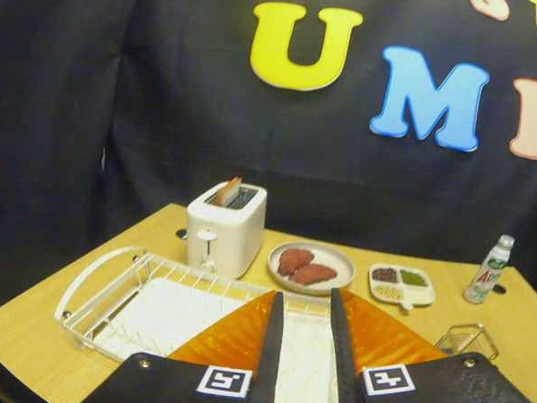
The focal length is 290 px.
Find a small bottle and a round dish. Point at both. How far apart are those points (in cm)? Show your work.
Small bottle: pixel (497, 259), depth ≈ 52.8 cm
Round dish: pixel (329, 258), depth ≈ 71.3 cm
Difference in the image plane ≈ 36.1 cm
Depth difference = 71.3 − 52.8 = 18.5 cm
Straight-line distance = √(difference in the image plane² + depth difference²) = √(36.1² + 18.5²) = 40.6 cm
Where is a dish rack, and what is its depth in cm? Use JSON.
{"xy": [165, 298], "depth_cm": 45.1}
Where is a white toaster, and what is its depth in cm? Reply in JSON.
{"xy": [225, 226], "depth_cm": 51.0}
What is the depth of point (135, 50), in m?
0.81
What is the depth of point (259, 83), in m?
0.84
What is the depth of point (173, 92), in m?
0.85
